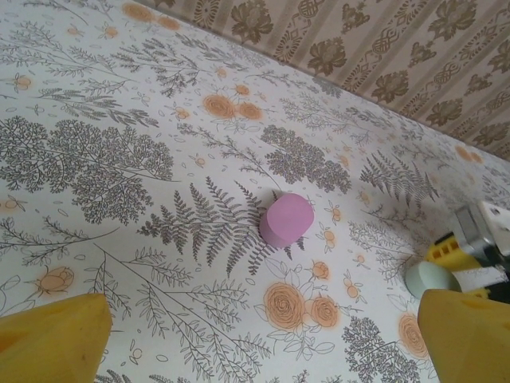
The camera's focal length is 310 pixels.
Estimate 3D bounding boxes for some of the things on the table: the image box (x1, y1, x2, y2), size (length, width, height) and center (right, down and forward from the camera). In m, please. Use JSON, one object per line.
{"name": "pink cup", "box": [260, 193, 314, 247], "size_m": [0.055, 0.039, 0.026], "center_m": [0.028, 0.031, 0.302]}

